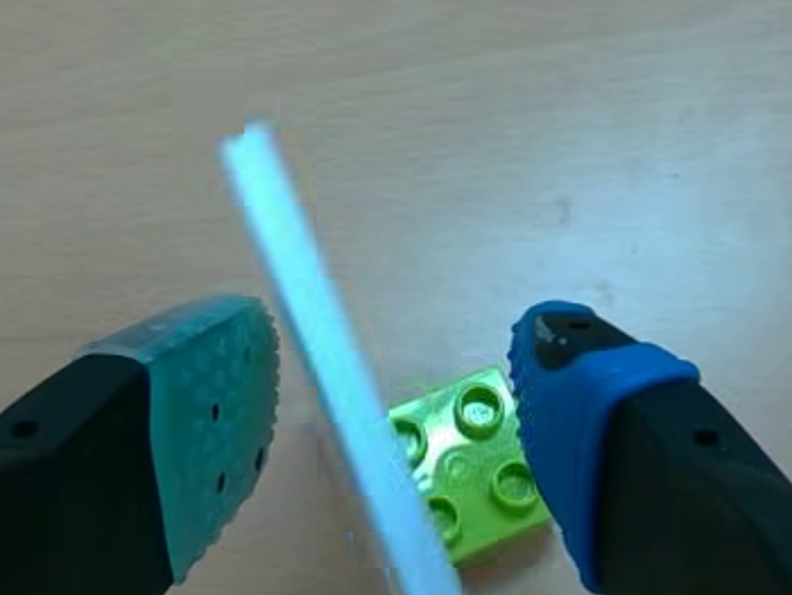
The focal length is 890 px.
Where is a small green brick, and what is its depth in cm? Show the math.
Location: (458, 437)
Edges: (442, 386), (506, 541)
Apparent size = √((506 - 442)² + (541 - 386)²) = 168 px
Real size ≈ 3.2 cm
Distance from the camera = focal length × real size / apparent size = 890 × 3.2 / 168 = 17.0 cm
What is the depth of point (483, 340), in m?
0.203
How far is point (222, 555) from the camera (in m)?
0.184
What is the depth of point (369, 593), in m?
0.181
